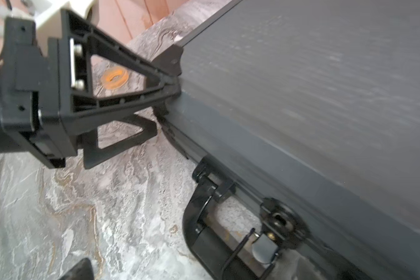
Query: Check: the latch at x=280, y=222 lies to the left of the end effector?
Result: nope
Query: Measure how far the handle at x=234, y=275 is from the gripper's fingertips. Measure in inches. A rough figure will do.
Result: 3 inches
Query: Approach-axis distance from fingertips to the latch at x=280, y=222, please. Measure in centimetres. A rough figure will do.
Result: 4 centimetres
